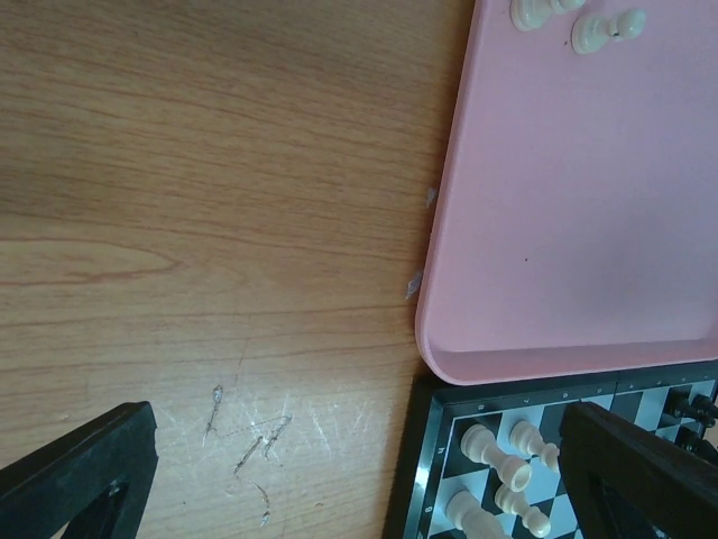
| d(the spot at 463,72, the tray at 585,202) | 105 millimetres |
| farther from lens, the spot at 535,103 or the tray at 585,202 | the tray at 585,202 |
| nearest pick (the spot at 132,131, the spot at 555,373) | the spot at 132,131 |
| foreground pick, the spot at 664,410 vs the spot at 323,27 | the spot at 323,27 |
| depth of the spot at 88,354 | 140 millimetres |
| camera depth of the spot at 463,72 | 173 millimetres |
